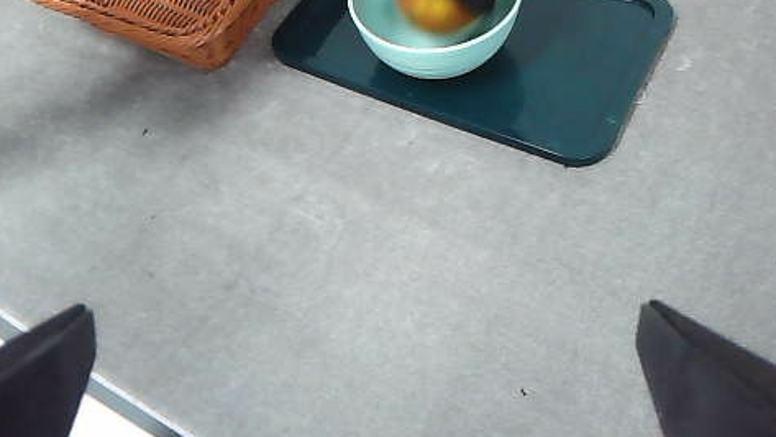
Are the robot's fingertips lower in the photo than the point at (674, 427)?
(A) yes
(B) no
B
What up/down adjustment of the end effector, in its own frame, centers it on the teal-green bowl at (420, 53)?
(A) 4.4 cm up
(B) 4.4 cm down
B
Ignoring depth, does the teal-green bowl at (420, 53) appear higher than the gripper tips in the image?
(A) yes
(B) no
A
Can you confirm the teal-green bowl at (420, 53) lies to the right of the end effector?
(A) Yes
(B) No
A
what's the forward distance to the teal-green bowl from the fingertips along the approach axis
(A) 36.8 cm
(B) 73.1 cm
A
